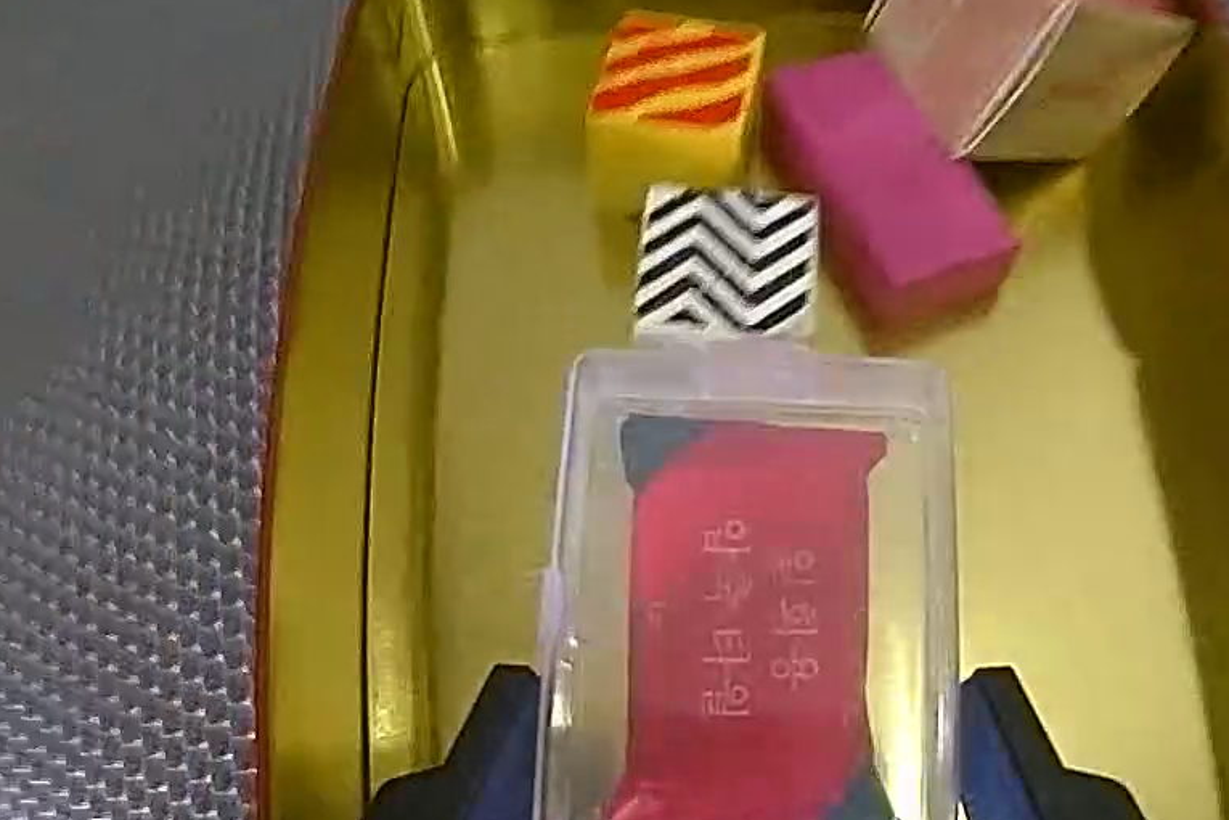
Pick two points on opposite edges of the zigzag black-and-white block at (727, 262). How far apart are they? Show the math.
Real size ≈ 2.9 cm
Endpoints: (637, 261), (818, 263)
Size in pixels = sqrt((818 - 637)^2 + (263 - 261)^2) = 181 px
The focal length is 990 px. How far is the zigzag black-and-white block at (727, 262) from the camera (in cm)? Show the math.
Depth = focal length * real size / size in pixels = 990 * 2.9 / 181 = 15.9 cm
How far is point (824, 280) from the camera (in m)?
0.196
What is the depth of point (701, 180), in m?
0.183
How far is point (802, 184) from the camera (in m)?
0.199
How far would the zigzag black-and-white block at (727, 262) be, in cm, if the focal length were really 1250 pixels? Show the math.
Depth = focal length * real size / size in pixels = 1250 * 2.9 / 181 = 20.0 cm
